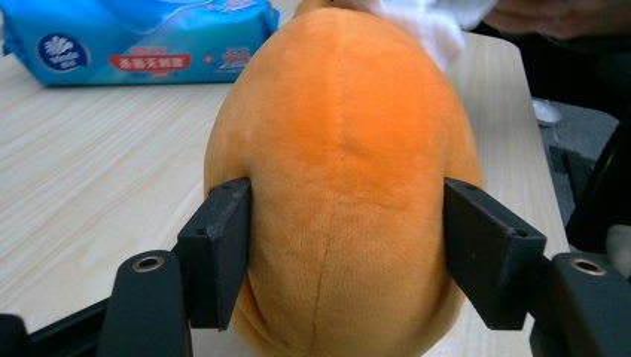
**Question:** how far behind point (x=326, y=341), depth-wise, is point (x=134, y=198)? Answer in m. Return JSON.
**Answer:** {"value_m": 0.117}

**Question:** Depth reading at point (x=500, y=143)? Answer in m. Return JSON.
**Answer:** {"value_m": 0.259}

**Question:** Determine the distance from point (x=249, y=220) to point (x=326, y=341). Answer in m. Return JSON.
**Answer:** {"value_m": 0.035}

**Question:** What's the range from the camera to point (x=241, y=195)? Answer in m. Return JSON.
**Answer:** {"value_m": 0.079}

